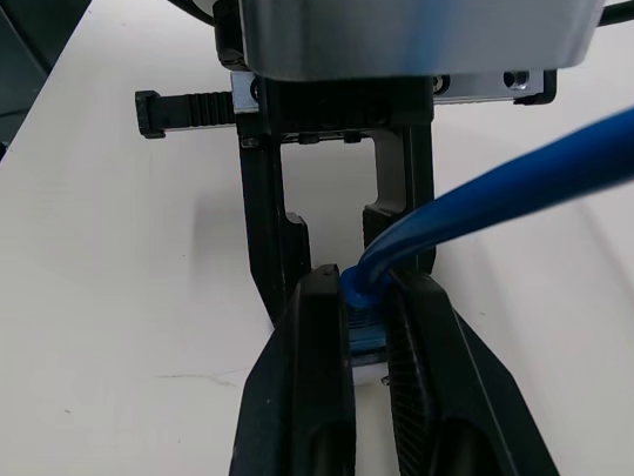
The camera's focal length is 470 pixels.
distant one of the surface at x=254, y=194, the surface at x=504, y=396: surface at x=254, y=194
distant one of the surface at x=507, y=403, the surface at x=92, y=288: surface at x=92, y=288
distant one of the surface at x=155, y=368, the surface at x=405, y=297: surface at x=155, y=368
the surface at x=61, y=220 distance from lens (m): 0.17
direct distance the surface at x=405, y=297–the surface at x=504, y=396 (m): 0.02
